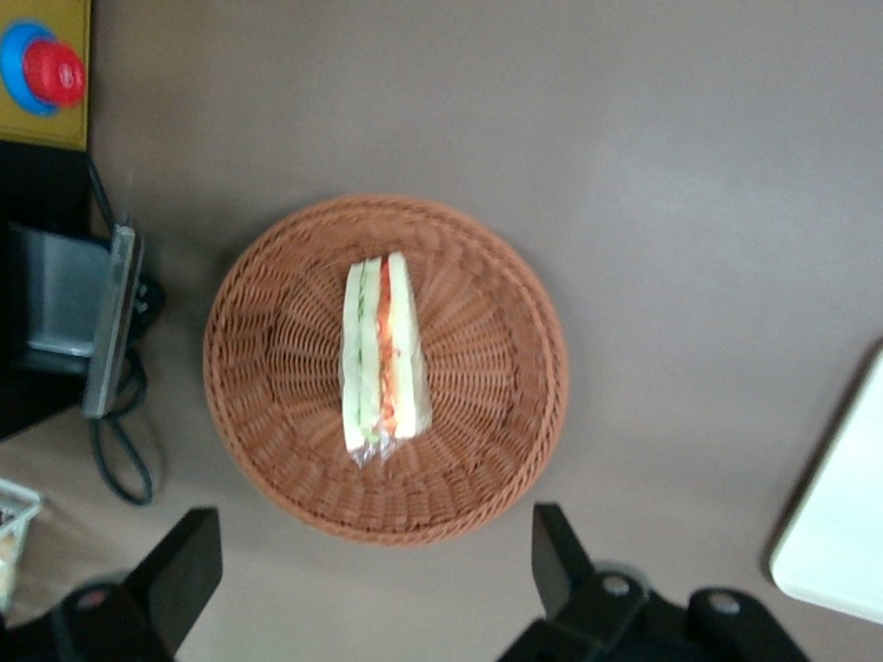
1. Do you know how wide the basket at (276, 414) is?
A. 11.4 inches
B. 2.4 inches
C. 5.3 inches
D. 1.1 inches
A. 11.4 inches
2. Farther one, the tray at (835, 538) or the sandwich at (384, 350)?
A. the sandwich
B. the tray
B. the tray
